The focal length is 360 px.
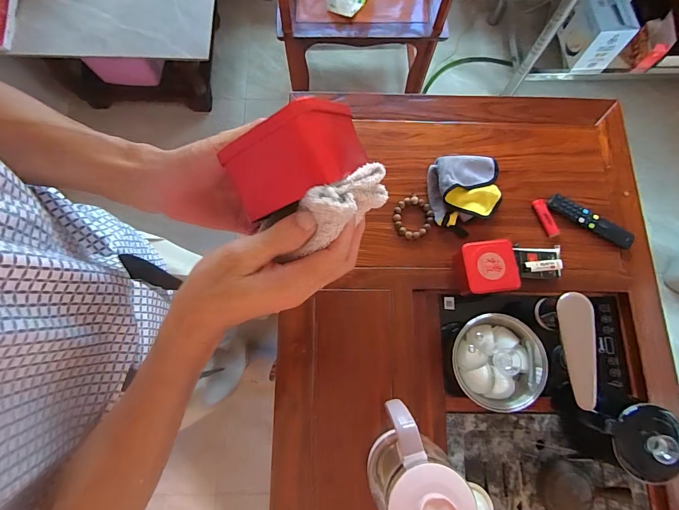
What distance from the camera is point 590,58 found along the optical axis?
4.623ft

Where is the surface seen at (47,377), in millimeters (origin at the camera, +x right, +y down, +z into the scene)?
(-235, 98, 292)

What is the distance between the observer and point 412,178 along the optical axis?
782 mm

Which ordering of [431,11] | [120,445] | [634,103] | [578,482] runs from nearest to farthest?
[120,445] < [578,482] < [431,11] < [634,103]

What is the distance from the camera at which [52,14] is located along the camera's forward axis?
1.187m

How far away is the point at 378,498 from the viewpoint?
54.9cm

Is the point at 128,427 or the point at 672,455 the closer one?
the point at 128,427

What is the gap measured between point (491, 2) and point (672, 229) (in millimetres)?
1268

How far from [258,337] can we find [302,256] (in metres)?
1.136

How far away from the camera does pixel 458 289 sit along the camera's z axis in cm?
72.8

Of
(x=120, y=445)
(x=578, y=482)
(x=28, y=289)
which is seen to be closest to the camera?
(x=28, y=289)

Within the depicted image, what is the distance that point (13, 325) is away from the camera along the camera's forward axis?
24.5cm

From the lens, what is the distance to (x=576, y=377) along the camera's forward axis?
54.1cm

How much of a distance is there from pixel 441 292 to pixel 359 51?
141.7 centimetres

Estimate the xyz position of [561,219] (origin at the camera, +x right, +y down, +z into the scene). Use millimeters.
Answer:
(460, -73, 753)

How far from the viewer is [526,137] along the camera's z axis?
2.645 feet

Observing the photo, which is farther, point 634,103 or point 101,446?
point 634,103

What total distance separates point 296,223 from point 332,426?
0.503 metres

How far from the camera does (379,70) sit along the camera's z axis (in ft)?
5.787

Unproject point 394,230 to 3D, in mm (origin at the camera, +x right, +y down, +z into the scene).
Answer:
(114, -51, 751)

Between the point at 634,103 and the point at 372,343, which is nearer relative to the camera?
the point at 372,343

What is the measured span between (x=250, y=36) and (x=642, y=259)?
179.8 centimetres

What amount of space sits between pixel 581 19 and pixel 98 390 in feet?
5.955
